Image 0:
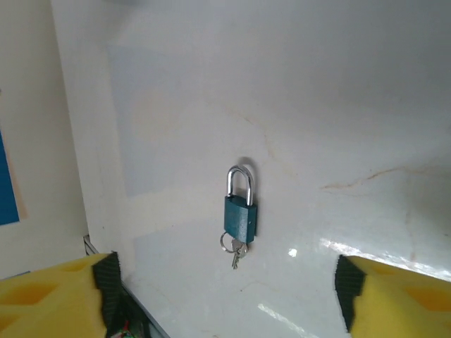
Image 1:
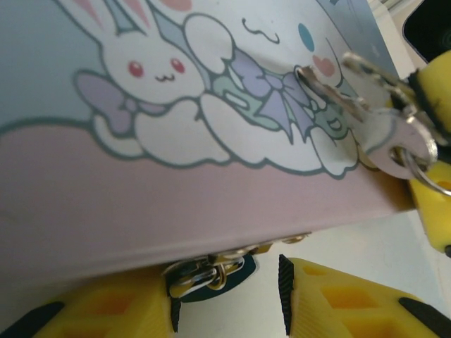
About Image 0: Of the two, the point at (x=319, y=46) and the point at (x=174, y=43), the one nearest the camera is the point at (x=319, y=46).
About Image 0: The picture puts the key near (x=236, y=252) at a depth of 18.9 centimetres.
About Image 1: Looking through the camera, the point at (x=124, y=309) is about 6.2 centimetres away.
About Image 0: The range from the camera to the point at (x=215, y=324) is 23.9 centimetres.
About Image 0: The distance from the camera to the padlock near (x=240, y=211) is 17.1 centimetres.
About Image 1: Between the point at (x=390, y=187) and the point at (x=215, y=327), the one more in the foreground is the point at (x=390, y=187).
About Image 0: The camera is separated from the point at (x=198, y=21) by 19.0 centimetres.
